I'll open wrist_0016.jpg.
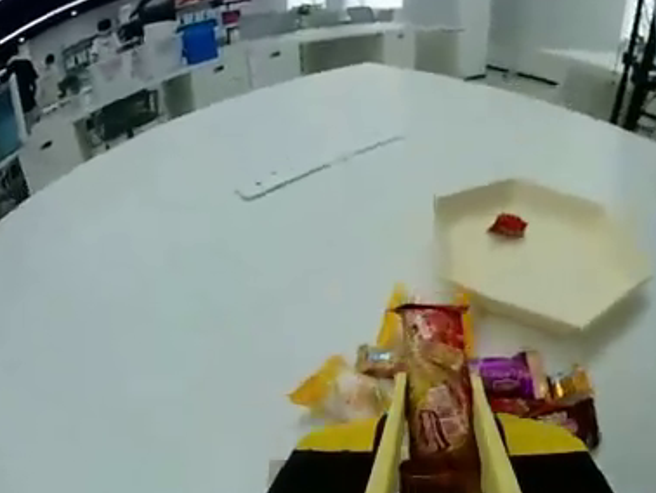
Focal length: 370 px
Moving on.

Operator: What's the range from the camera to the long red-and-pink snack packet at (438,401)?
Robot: Approximately 119mm
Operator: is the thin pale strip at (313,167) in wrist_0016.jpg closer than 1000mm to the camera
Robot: Yes
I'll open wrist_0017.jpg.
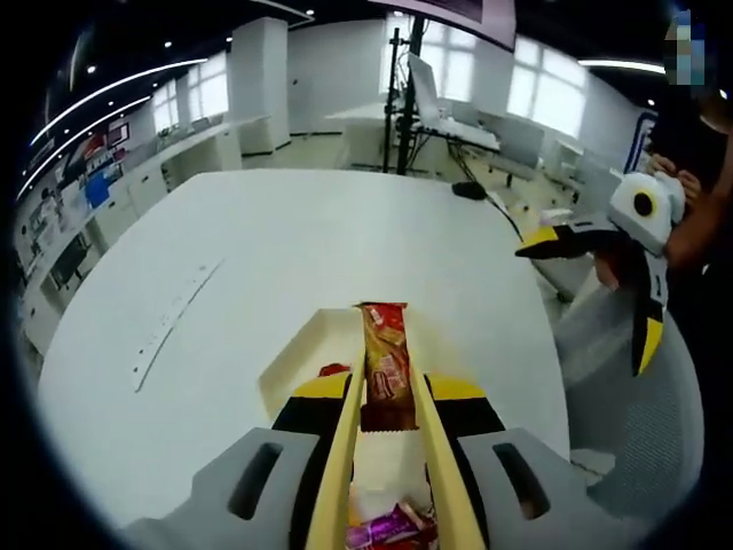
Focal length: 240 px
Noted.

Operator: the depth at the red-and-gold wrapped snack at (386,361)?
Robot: Approximately 129mm
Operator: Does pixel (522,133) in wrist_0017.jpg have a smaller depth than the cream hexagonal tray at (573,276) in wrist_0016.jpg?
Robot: No
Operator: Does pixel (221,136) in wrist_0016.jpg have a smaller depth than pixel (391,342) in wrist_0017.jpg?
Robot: No
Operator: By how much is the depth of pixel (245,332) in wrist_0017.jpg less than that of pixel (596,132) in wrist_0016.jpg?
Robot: 299mm
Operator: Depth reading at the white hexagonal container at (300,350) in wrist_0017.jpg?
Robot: Approximately 252mm
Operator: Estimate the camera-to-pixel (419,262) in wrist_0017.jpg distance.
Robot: Approximately 396mm
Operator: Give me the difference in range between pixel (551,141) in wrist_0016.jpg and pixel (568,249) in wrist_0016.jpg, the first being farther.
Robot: Approximately 228mm
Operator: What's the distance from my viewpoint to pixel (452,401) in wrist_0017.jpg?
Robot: Approximately 78mm
